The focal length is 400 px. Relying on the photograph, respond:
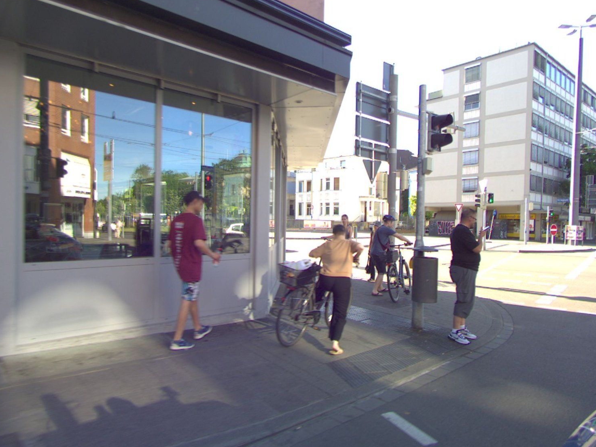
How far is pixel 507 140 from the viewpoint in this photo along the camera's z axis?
44.4 metres

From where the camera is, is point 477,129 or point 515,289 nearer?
point 515,289

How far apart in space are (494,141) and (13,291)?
161ft

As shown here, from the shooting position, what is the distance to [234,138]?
6158mm

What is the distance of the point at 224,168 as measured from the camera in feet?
218

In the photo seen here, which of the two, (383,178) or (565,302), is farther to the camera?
(383,178)

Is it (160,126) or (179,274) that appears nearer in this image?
(179,274)

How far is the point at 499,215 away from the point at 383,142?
40.6m

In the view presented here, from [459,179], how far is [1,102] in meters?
49.5

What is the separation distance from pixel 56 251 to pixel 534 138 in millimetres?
46271

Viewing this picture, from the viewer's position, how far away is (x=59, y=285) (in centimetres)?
415

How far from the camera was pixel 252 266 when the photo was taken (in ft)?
19.5

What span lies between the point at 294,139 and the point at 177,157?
20.5ft

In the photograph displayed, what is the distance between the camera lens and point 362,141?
12566 millimetres

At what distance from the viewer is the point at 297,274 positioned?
14.7 ft

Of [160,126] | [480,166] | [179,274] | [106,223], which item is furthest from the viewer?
[480,166]

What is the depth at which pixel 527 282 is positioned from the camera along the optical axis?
1143cm

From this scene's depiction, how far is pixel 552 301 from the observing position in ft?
28.1

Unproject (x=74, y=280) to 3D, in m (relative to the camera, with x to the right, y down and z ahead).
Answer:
(-2.46, 0.60, 4.25)

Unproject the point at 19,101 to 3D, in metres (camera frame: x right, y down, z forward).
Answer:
(-2.83, -1.19, 3.89)

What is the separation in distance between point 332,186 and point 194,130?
56646mm

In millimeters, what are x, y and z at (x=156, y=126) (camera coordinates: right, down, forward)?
(-1736, -1150, 4824)

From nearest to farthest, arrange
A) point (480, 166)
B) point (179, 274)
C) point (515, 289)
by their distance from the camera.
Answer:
1. point (179, 274)
2. point (515, 289)
3. point (480, 166)
